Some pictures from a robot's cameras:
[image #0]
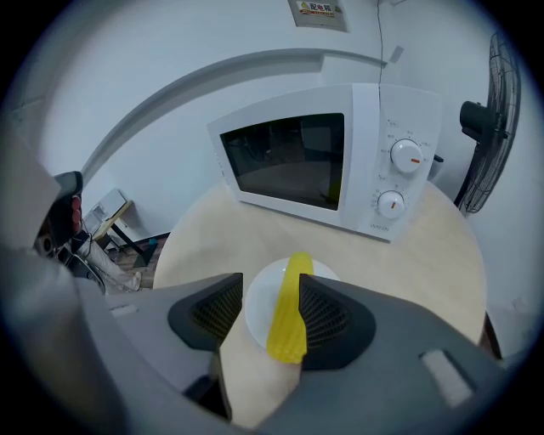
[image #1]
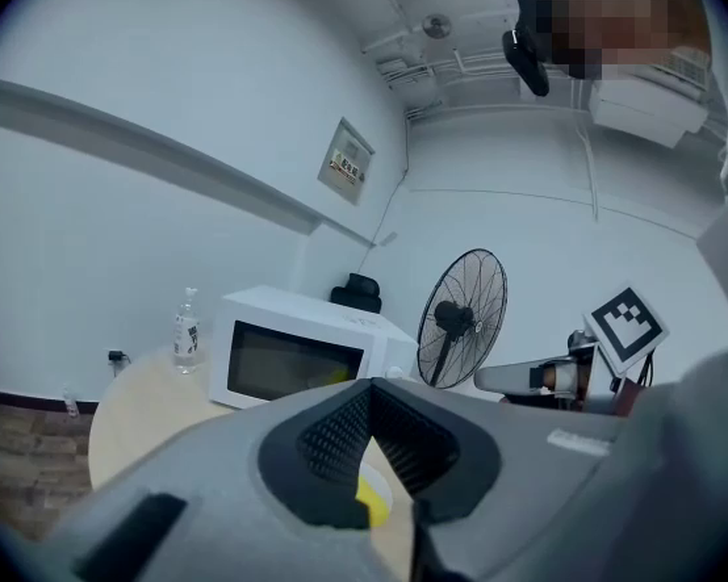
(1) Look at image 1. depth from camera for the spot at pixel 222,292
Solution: approximately 103.7 cm
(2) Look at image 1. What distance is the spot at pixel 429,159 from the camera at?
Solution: approximately 172.2 cm
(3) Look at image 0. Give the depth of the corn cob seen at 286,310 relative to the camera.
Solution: approximately 14.0 cm
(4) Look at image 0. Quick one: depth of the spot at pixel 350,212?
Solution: approximately 20.6 cm
